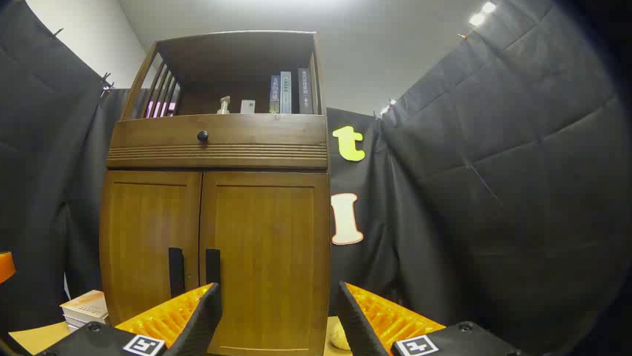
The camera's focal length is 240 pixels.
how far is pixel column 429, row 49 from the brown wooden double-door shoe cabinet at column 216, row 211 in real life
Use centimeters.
249.8 cm

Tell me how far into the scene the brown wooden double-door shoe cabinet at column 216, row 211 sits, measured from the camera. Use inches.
17.6 in

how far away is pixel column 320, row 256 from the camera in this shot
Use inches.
18.2 in

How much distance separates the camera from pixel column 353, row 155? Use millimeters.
1397 mm

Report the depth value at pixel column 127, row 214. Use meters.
0.398 m

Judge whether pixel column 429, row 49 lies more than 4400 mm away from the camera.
no

